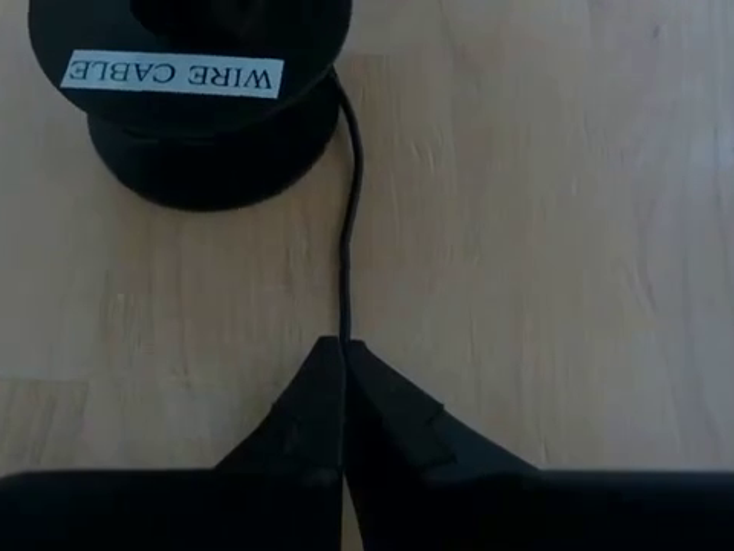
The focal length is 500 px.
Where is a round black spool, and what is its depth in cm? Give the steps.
Location: (243, 166)
Opposite edges: (75, 104), (338, 104)
Span in the image = 338 - 75 = 263 px
Real span: about 5.7 cm
Distance from the camera = focal length * real span / span in the image = 500 * 5.7 / 263 = 10.8 cm
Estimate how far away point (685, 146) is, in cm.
11.3
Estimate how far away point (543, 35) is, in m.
0.122
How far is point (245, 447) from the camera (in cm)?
6.2
